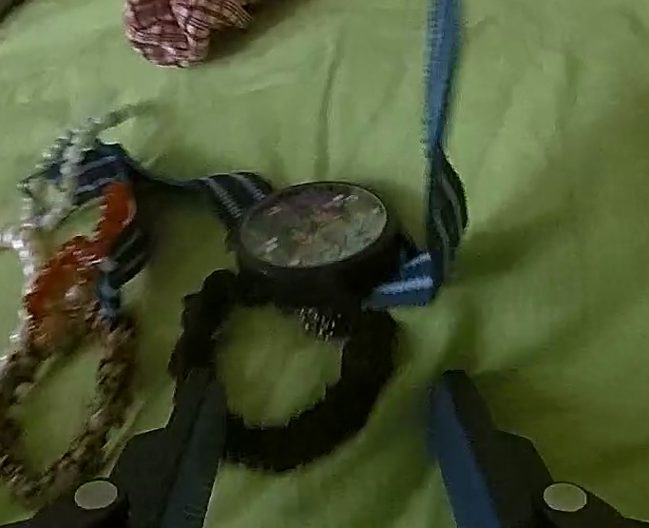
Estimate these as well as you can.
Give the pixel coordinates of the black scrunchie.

(308, 395)

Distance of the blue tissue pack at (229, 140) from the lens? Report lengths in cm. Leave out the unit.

No blue tissue pack in this image.

